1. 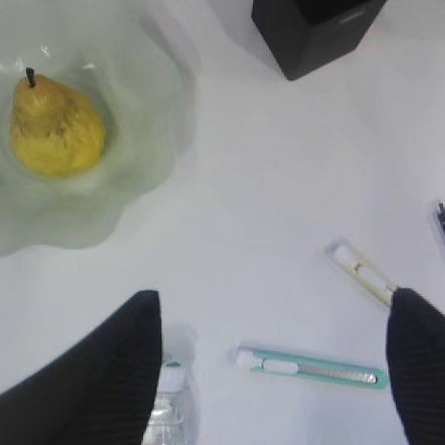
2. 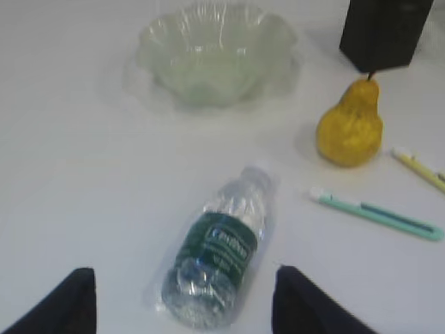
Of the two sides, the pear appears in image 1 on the left.
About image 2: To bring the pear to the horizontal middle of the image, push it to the left.
